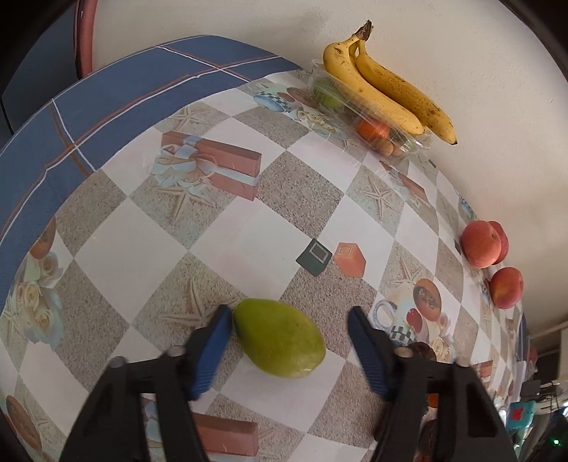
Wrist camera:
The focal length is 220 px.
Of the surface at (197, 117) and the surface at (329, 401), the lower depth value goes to the surface at (329, 401).
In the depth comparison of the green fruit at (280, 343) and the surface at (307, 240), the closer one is the green fruit at (280, 343).
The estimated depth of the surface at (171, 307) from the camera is 10.9 cm.
